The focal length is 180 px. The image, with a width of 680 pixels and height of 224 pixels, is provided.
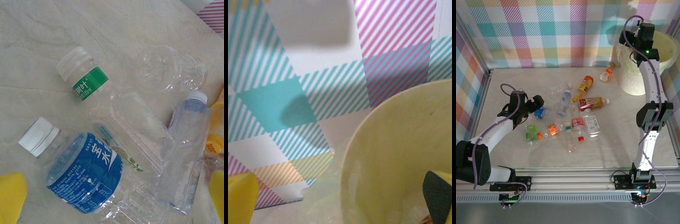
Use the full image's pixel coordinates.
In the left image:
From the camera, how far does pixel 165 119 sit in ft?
0.97

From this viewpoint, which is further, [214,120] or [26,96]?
[214,120]

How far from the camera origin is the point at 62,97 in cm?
21.7

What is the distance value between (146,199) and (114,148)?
0.198ft

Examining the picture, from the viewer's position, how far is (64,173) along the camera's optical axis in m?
0.15

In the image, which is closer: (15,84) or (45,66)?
(15,84)

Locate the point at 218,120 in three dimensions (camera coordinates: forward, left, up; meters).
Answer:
(0.315, -0.187, -0.015)

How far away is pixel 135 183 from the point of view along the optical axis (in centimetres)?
17.8

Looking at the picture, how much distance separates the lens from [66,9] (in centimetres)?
24.6

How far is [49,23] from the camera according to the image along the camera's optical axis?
22.9 centimetres

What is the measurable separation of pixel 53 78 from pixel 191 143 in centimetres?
19.6

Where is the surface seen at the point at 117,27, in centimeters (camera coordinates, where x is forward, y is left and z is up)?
(28.4, -0.8, 13.2)

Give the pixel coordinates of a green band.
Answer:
[85,81]

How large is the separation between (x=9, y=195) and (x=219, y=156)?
30.3 cm

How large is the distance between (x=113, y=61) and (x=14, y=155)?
6.86 inches

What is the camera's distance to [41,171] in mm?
190

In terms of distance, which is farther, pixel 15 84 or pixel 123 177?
pixel 15 84

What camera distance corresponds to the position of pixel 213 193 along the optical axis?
0.09 m
